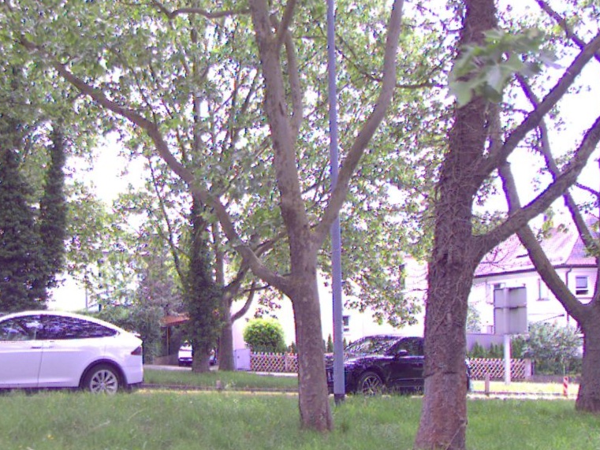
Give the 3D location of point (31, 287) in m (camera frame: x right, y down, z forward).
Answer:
(-9.77, 2.09, 27.23)

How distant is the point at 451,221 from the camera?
28.7 ft

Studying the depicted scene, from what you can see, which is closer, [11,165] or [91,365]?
[91,365]

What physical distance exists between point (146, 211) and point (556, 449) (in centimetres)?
3170

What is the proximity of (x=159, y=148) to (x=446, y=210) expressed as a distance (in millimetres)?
4514

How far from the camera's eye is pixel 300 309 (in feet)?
34.8

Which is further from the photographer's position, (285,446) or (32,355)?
(32,355)

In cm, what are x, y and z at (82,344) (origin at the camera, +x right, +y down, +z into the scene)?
(-389, 203, 1341)

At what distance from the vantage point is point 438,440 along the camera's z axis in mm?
8281

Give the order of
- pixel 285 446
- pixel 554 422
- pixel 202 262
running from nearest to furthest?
pixel 285 446, pixel 554 422, pixel 202 262

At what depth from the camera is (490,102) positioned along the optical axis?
3179 mm

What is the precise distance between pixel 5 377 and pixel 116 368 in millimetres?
2161

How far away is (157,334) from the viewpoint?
1897 inches

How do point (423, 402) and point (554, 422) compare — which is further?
point (554, 422)

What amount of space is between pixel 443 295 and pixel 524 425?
11.6ft

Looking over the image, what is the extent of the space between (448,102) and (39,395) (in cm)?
886

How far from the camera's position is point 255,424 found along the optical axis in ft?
33.7

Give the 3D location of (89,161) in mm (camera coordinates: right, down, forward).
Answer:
(-9626, -2859, 35095)

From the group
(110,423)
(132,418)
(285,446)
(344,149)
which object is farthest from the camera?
(344,149)

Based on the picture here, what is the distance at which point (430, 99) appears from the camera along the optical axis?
10.8 feet

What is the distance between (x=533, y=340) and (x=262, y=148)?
38758 millimetres

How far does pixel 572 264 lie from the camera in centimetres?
5332

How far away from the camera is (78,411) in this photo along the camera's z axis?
9377 mm
